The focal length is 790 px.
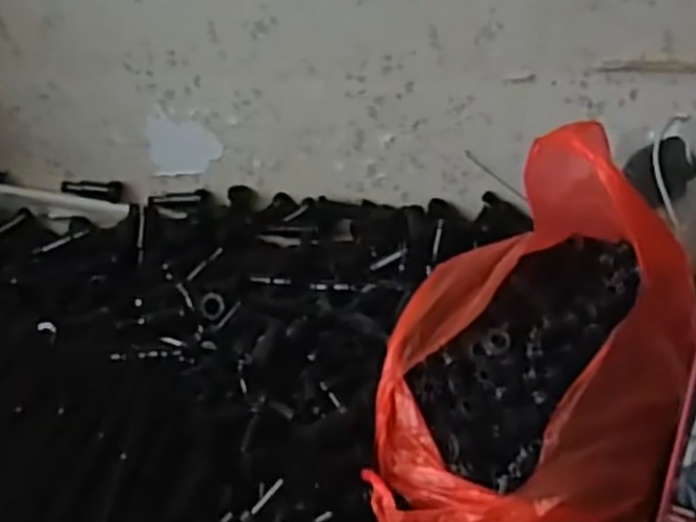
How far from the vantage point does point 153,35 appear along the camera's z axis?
0.788 metres

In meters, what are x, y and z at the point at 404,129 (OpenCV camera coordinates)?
(0.060, -0.140, 0.828)

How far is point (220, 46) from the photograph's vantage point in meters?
0.793

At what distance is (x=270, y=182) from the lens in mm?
869

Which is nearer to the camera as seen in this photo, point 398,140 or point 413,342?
point 413,342

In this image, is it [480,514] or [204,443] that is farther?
[204,443]

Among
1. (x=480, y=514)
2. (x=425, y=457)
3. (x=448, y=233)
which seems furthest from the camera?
(x=448, y=233)

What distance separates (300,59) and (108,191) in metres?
0.272

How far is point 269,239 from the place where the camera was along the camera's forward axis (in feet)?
2.839

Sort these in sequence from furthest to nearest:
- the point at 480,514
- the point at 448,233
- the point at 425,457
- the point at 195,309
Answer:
the point at 448,233
the point at 195,309
the point at 425,457
the point at 480,514

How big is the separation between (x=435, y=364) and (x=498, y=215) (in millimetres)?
314

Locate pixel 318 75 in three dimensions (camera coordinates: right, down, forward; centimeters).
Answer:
(-3.1, -19.2, 80.4)

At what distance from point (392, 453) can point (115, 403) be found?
201 millimetres

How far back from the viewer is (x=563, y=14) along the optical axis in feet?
2.449

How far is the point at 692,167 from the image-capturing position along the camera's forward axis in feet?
2.247

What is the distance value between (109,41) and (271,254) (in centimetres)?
27.5

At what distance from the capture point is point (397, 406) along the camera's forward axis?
56.8 cm

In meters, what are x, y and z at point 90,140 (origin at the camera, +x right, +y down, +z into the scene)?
(-0.285, -0.134, 0.858)

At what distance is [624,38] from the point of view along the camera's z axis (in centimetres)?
75.7

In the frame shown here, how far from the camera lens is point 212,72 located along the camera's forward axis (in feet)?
2.655

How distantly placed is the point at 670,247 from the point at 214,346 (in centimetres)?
36.9

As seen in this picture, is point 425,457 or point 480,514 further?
point 425,457

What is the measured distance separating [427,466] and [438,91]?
41.2 centimetres
